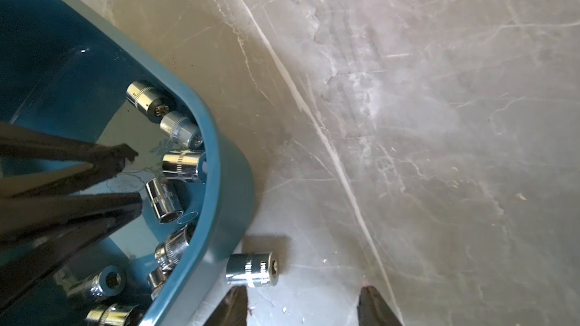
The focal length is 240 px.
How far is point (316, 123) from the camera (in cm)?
15.9
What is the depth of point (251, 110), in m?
0.171
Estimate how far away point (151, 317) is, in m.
0.086
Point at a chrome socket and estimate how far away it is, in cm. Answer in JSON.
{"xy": [183, 163], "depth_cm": 14.8}
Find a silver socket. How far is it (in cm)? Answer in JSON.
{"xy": [251, 270], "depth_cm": 13.4}
